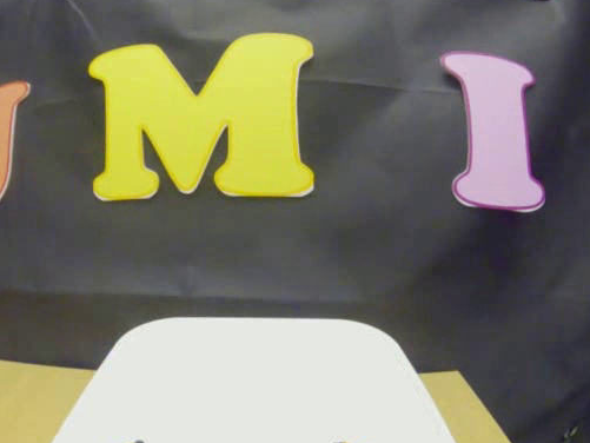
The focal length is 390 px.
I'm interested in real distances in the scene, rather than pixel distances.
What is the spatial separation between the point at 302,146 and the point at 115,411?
1.556ft

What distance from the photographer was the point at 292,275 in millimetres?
581

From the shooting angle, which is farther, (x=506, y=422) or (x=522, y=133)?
(x=506, y=422)

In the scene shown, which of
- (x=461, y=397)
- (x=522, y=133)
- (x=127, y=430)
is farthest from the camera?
(x=461, y=397)

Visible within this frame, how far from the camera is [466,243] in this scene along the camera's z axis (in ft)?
1.86

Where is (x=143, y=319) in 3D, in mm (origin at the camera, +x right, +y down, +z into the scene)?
(-259, 183, 584)

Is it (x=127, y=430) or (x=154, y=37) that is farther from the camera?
(x=154, y=37)

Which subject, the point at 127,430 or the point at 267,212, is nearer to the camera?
the point at 127,430

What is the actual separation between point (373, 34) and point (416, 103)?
14.5 cm

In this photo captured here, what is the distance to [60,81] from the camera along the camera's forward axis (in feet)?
1.71

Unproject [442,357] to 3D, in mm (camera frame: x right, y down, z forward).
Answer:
(282, 268, 622)

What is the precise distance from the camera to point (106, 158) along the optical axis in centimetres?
54.7

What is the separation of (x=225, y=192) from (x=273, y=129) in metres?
0.13

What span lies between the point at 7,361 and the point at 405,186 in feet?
2.85

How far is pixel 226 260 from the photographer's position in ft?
1.89

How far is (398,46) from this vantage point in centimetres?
52.9

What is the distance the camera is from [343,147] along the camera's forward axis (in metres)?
0.55

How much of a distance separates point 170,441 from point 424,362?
0.60 metres

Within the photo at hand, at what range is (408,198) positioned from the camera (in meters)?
0.56

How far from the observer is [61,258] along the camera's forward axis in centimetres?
56.1

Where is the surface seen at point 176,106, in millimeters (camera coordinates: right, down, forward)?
(-172, -209, 538)

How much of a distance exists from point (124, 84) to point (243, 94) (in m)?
0.19

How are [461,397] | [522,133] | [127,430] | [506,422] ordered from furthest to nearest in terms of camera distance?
[506,422]
[461,397]
[522,133]
[127,430]
